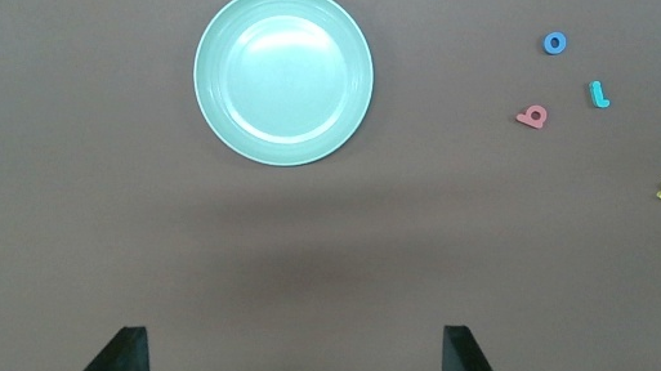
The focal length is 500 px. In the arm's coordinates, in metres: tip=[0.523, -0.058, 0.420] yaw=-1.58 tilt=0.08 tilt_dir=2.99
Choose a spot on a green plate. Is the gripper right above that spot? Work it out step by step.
Green plate: pixel (282, 71)
Going straight down, the gripper lands at: (323, 142)
Offset right in the picture ≈ -0.046 m
Offset up in the picture ≈ 0.080 m
Picture right, in the arm's axes = (cos(yaw), sin(yaw)) = (cos(-1.58), sin(-1.58)) = (-0.009, -1.000)
Picture up, in the arm's axes = (-sin(yaw), cos(yaw)) = (1.000, -0.009)
Move = offset right × picture right + offset up × picture up = -0.046 × (-0.009, -1.000) + 0.080 × (1.000, -0.009) = (0.080, 0.045) m
Goal = tip + move = (0.523, -0.058) + (0.080, 0.045) = (0.603, -0.013) m
Length of the move = √(0.080² + 0.045²) = 0.092 m
Lined up (within 0.02 m)? 0.092 ≥ 0.02, so no
